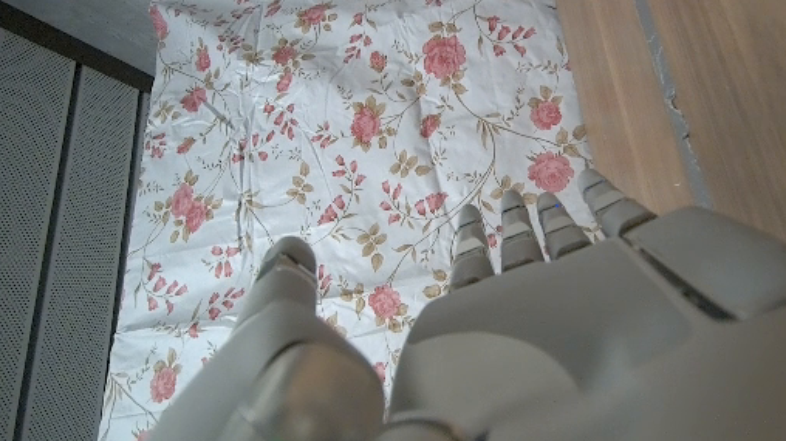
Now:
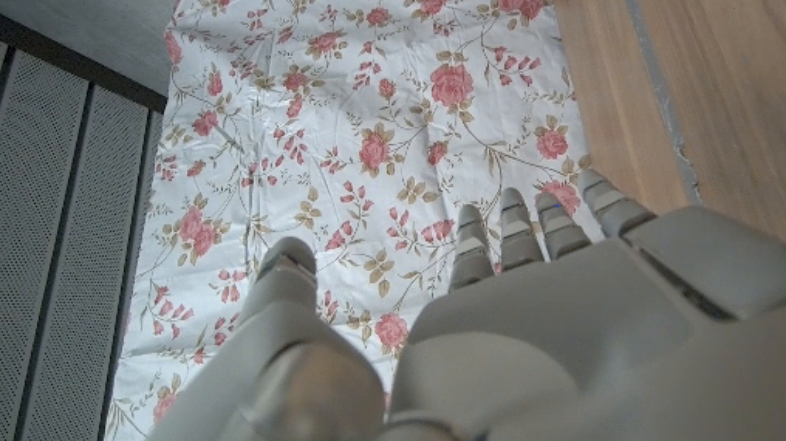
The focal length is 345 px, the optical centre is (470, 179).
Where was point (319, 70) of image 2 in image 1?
[308, 43]
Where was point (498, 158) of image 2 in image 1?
[492, 130]
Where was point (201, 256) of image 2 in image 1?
[194, 232]
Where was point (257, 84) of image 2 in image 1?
[245, 58]
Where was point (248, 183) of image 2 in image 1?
[239, 159]
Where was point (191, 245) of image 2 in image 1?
[182, 221]
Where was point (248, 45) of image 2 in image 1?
[235, 19]
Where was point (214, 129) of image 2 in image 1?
[203, 105]
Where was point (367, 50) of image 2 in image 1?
[357, 22]
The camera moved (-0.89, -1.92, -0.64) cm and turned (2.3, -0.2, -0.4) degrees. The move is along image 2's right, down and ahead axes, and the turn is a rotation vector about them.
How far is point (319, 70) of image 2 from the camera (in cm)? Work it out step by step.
Same point in image 1: (308, 43)
Lens distortion: small, but non-square pixels can throw off triangulation
Depth by eye ~ 70.8 cm
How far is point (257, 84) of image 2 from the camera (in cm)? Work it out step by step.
Same point in image 1: (245, 58)
Lens distortion: small, but non-square pixels can throw off triangulation
Depth by eye ~ 71.5 cm
